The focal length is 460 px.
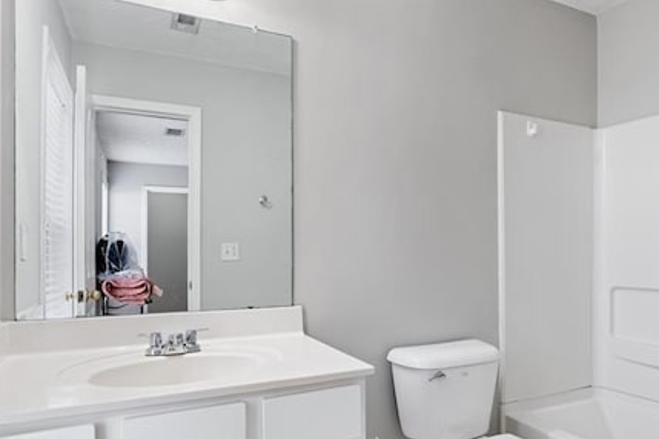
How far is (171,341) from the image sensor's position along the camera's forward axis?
4.52ft

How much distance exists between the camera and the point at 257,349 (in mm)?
1429

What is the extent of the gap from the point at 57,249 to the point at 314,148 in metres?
0.92

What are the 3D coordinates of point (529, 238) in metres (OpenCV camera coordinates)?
(0.95, 0.10, 2.17)

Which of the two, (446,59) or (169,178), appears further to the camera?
(446,59)

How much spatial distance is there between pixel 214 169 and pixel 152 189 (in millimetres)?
215

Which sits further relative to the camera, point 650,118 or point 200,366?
point 650,118

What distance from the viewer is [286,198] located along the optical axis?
1672mm

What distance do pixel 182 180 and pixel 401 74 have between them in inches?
39.0

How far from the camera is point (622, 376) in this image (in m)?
2.21

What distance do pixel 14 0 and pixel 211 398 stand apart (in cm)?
128

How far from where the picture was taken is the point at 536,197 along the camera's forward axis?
86.9 inches

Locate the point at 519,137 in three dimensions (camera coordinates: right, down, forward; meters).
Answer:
(0.90, -0.38, 2.17)

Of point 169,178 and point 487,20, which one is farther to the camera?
point 487,20

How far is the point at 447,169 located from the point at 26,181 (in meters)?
1.55

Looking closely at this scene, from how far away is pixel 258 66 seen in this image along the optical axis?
5.49ft

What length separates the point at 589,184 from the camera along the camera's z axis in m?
2.39

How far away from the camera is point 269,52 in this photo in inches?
66.5

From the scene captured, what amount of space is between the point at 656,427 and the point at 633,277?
698 millimetres

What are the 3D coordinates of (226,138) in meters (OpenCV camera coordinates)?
(-0.36, -0.28, 1.64)

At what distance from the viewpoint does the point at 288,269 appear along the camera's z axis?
1.66m

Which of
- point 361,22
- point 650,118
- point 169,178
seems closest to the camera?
point 169,178

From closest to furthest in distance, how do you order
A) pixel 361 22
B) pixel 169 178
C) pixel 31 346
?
pixel 31 346 → pixel 169 178 → pixel 361 22
